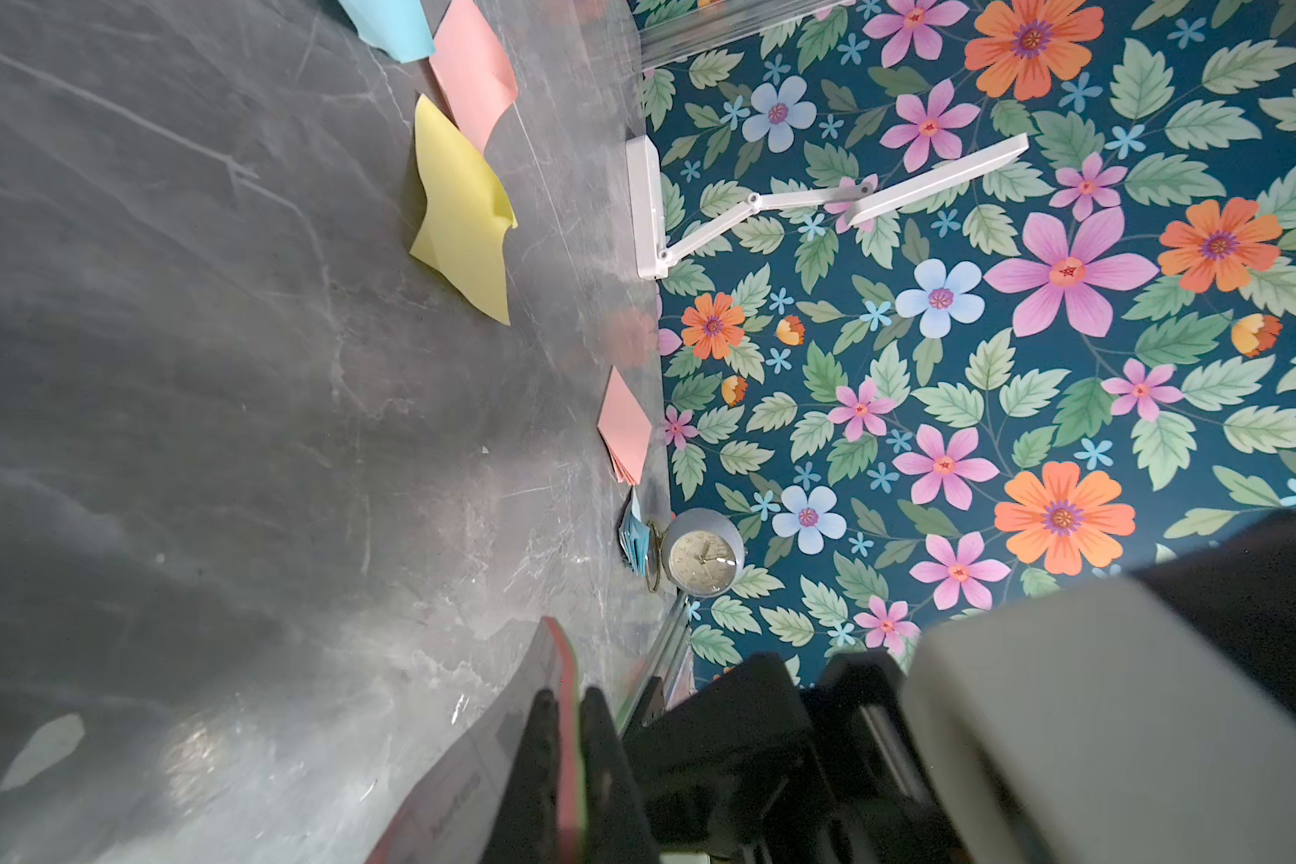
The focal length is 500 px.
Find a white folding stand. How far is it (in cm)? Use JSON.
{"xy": [659, 258], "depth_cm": 58.1}
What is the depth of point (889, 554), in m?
0.65
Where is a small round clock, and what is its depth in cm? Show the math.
Location: (703, 549)
Endpoints: (676, 582), (730, 521)
Apparent size = √((730 - 676)² + (582 - 521)²) = 81 px
Real size ≈ 8.6 cm
Depth = focal length × real size / apparent size = 500 × 8.6 / 81 = 53.1 cm
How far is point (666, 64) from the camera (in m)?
0.71
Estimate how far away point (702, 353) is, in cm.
71.9
